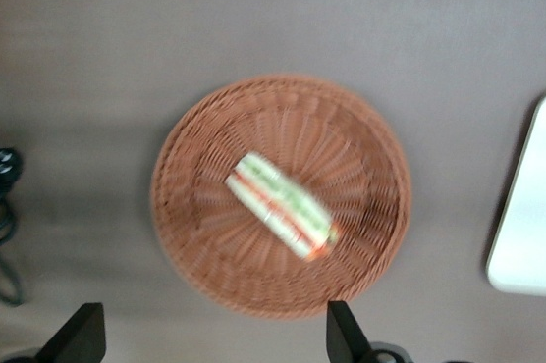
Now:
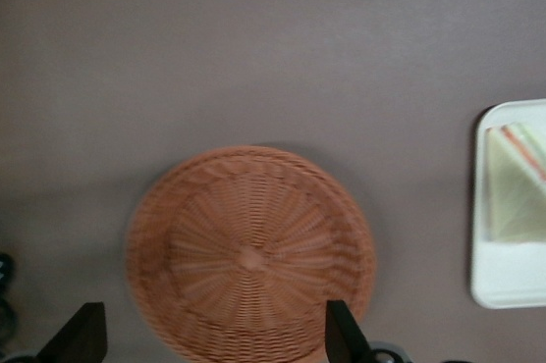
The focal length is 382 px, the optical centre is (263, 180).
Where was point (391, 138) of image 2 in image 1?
[449, 102]
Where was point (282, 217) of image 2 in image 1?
[321, 162]
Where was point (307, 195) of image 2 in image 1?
[353, 143]
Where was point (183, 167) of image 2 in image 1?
[236, 87]
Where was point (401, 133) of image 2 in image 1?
[460, 99]
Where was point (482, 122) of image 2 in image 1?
[544, 103]
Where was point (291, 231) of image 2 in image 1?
[327, 178]
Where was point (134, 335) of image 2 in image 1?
[139, 258]
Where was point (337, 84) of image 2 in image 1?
[409, 34]
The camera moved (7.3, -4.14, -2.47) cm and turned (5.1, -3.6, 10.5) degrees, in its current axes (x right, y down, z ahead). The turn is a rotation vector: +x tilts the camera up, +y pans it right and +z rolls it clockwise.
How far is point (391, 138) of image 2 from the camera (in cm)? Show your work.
Match in image 1: (449, 102)
Lens distortion: small
With the camera's turn undone = (449, 102) rotated by (-5.1, 3.6, -10.5) degrees = (461, 100)
Shift in x = 461 - 391 = 70 px
Pixels from centre = 461 - 263 = 198 px
Depth = (focal length · move right - pixels from centre · move ahead) / shift = (382 · 7.3 - 198 · (-2.47)) / 70 = (2788.6 - (-489.06)) / 70 = 3277.66 / 70 = 46.8 cm
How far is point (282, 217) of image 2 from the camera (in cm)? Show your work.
Match in image 1: (321, 162)
Lens distortion: small
With the camera's turn undone = (321, 162) rotated by (-5.1, 3.6, -10.5) degrees = (344, 183)
Shift in x = 344 - 282 = 62 px
Pixels from centre = 344 - 263 = 81 px
Depth = (focal length · move right - pixels from centre · move ahead) / shift = (382 · 7.3 - 81 · (-2.47)) / 62 = (2788.6 - (-200.07)) / 62 = 2988.67 / 62 = 48.2 cm
